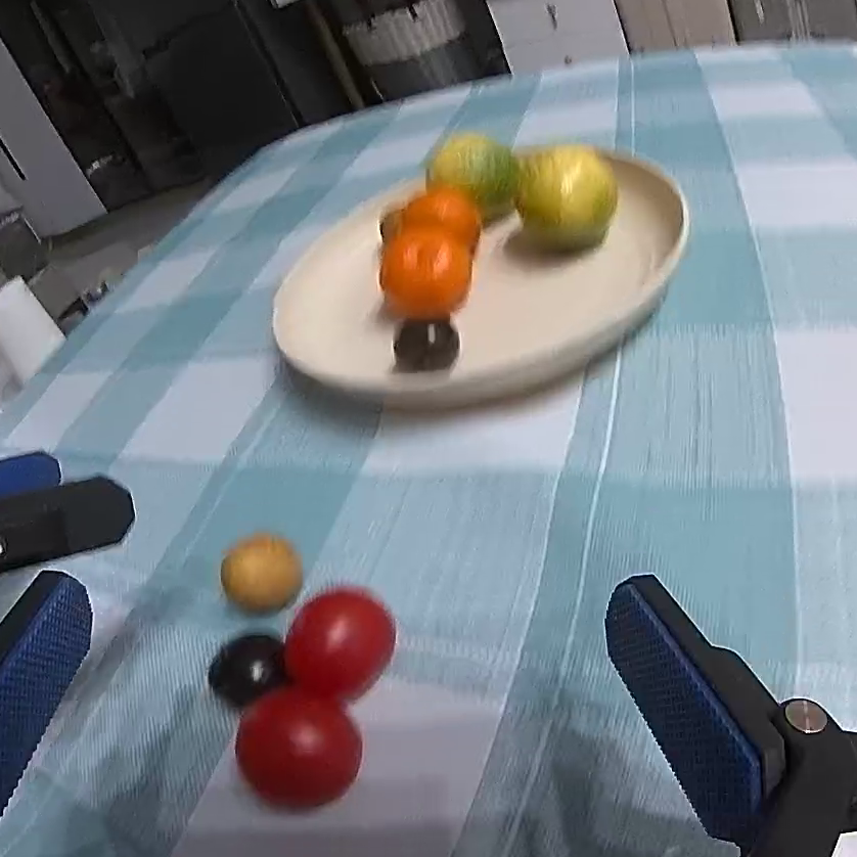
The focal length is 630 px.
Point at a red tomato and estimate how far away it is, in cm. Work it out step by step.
Pixel: (339, 641)
Endpoints: (290, 625), (389, 658)
Size in the image = √((389 − 290)² + (658 − 625)²) = 104 px
True size ≈ 2.8 cm
Depth = focal length × true size / size in the image = 630 × 2.8 / 104 = 17.0 cm
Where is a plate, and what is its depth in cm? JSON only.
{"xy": [543, 314], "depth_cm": 25.3}
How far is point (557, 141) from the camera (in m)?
0.390
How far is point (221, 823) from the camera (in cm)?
15.0
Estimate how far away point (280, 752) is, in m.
0.133
